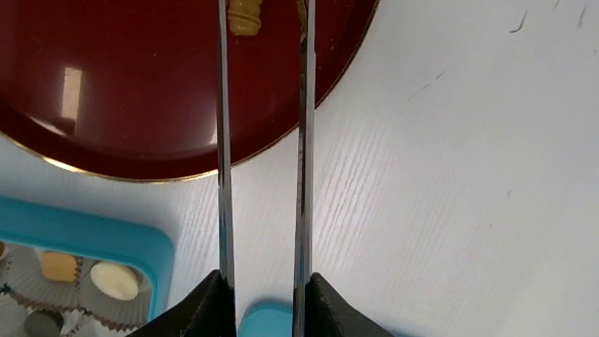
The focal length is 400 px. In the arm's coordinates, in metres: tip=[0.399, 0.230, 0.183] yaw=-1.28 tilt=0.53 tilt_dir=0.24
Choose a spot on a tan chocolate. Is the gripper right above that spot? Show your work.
Tan chocolate: at (244, 7)
Spot straight below the gripper: (263, 178)
Offset right in the picture ≈ -0.012 m
Offset up in the picture ≈ 0.110 m
Picture right, in the arm's axes = (cos(yaw), sin(yaw)) = (cos(-1.28), sin(-1.28)) = (0.287, -0.958)
Picture up, in the arm's axes = (-sin(yaw), cos(yaw)) = (0.958, 0.287)
Move = offset right × picture right + offset up × picture up = -0.012 × (0.287, -0.958) + 0.110 × (0.958, 0.287) = (0.102, 0.043) m
Target = tip + move = (0.399, 0.230) + (0.102, 0.043) = (0.501, 0.273) m
Length of the move = √(0.102² + 0.043²) = 0.111 m
Lined up (within 0.02 m)? 0.111 ≥ 0.02, so no
